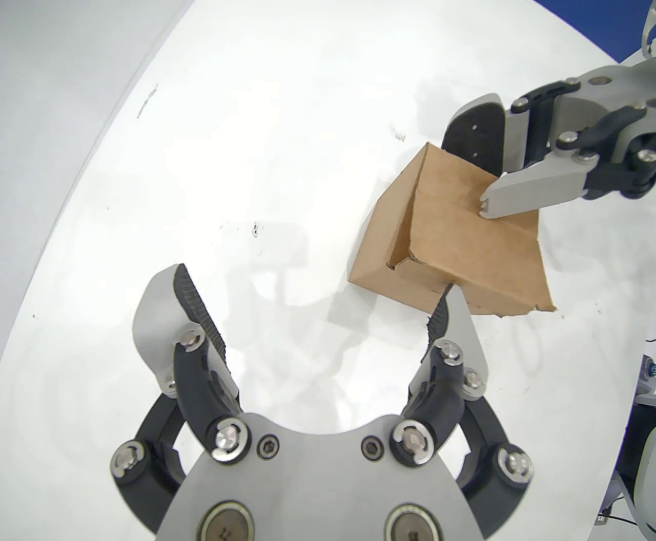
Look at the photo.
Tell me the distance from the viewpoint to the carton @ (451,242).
11.9 centimeters

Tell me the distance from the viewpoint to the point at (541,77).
25.5 centimeters

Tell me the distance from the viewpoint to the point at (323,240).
20.7 centimeters

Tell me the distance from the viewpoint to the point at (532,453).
21.3 centimeters

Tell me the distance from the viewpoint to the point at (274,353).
19.4 centimeters

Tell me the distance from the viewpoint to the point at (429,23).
24.2 centimeters

